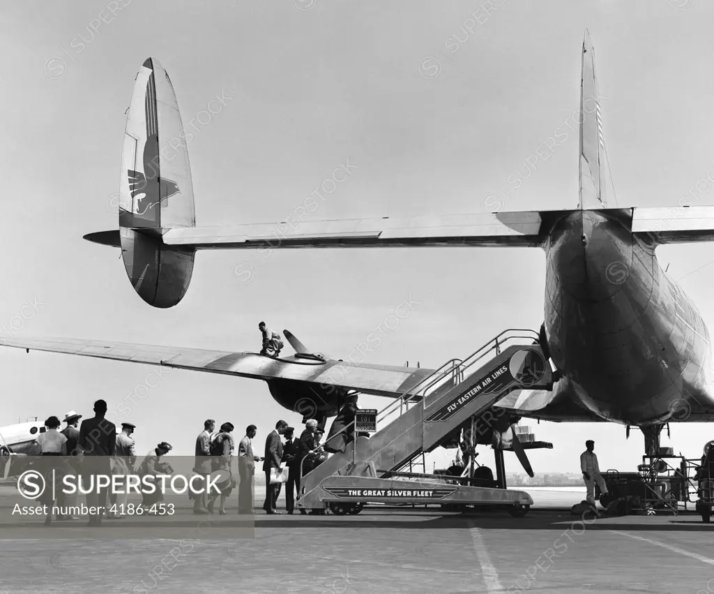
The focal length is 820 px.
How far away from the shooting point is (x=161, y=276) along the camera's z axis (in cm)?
1506

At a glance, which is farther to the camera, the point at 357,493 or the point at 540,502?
the point at 540,502

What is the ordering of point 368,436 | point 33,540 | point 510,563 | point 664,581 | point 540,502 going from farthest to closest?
1. point 540,502
2. point 368,436
3. point 33,540
4. point 510,563
5. point 664,581

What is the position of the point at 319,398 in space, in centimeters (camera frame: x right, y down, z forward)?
(-93, 251, 2042)

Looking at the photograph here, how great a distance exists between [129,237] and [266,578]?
30.5ft

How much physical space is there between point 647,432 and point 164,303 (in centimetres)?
1067

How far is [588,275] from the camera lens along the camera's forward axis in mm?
10961

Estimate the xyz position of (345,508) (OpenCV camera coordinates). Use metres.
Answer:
(-0.21, 3.91, 15.22)

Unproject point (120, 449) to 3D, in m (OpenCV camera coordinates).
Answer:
(-4.38, 2.81, 15.20)

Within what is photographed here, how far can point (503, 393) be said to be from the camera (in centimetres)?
1377

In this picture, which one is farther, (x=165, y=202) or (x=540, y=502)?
(x=540, y=502)

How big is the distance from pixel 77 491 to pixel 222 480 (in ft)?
10.7

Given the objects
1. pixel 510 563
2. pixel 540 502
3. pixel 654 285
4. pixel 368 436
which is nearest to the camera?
pixel 510 563

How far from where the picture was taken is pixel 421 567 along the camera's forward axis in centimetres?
717

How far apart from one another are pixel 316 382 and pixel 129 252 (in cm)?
650

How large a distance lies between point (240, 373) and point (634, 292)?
34.9ft

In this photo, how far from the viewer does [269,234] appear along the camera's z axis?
35.3 ft

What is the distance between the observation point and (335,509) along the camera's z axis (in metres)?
14.9

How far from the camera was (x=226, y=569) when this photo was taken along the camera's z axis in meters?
6.93

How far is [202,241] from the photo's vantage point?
1102cm

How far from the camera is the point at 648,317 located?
1225cm

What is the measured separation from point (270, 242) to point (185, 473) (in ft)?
15.4

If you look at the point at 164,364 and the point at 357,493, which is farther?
the point at 164,364
